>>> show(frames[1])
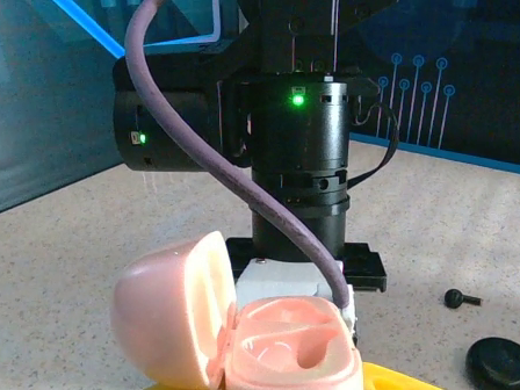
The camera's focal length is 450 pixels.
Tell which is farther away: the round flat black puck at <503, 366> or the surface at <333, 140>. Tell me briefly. It's the round flat black puck at <503, 366>.
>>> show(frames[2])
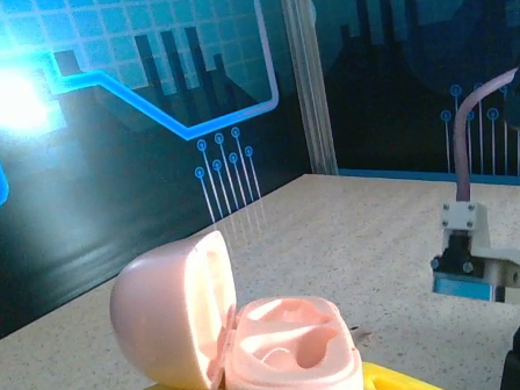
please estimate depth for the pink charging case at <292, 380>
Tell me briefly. Roughly 57 mm from the viewpoint.
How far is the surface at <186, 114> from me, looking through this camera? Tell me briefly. 701 mm from the camera.
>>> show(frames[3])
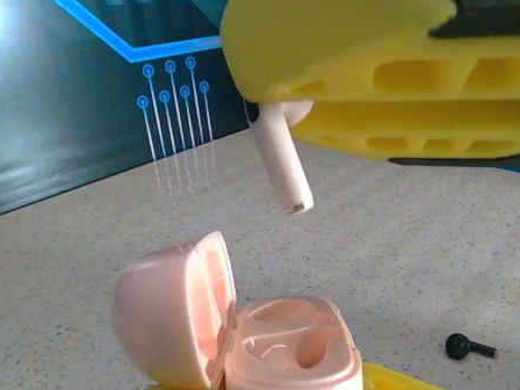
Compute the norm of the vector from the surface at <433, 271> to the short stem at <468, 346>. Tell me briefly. About 99 mm apart.
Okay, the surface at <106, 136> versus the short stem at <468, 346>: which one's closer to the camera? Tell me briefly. That would be the short stem at <468, 346>.
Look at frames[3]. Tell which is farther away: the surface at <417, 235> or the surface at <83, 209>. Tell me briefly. Looks like the surface at <83, 209>.
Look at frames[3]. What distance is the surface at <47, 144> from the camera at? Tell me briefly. About 571 mm from the camera.
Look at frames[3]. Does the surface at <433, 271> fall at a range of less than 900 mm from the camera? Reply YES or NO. YES
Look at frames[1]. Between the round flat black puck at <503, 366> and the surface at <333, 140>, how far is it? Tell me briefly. I get 198 mm.
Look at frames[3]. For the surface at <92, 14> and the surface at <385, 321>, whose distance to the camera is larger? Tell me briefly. The more distant is the surface at <92, 14>.
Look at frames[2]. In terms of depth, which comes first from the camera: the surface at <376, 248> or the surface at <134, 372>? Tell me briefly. It looks like the surface at <134, 372> is nearer.
